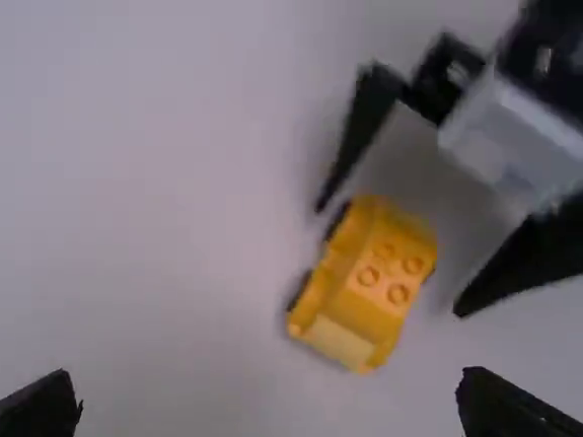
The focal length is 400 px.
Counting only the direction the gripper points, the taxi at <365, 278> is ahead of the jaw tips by 12cm.
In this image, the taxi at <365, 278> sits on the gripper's right.
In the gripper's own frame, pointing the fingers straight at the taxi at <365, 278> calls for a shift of 5cm to the right and 4cm down.
